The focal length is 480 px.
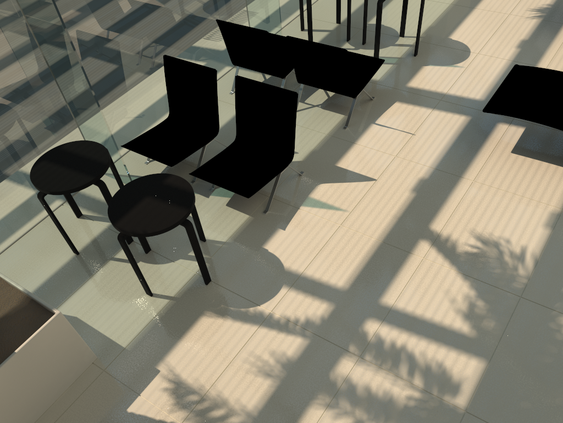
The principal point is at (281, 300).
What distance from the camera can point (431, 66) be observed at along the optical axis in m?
5.89

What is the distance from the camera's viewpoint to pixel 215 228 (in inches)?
180

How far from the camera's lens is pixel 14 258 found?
4.59 meters

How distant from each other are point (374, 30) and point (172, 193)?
4.54 meters

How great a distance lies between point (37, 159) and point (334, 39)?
422cm

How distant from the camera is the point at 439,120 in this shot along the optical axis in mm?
5247

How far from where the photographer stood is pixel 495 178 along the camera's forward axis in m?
4.63

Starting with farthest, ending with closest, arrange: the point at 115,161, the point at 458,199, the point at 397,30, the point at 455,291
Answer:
the point at 397,30 → the point at 115,161 → the point at 458,199 → the point at 455,291

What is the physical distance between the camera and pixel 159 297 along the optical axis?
4145 millimetres

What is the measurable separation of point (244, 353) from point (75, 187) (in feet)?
6.37

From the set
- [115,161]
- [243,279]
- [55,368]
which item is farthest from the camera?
[115,161]

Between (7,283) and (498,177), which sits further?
(498,177)

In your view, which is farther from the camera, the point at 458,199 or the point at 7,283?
the point at 458,199

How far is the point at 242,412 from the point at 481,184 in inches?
124

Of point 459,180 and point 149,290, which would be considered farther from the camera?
point 459,180

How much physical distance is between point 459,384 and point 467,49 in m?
4.72

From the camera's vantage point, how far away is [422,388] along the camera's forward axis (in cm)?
343

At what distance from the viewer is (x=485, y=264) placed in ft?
13.2

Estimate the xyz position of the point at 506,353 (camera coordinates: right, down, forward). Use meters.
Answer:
(1.66, 0.39, 3.53)

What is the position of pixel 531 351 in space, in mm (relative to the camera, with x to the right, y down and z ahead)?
(1840, 373, 3523)

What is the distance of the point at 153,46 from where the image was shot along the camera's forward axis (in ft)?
16.8

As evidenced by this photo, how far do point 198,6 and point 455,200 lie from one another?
3623 mm

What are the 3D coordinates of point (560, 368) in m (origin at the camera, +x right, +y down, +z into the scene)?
(1.99, 0.48, 3.43)
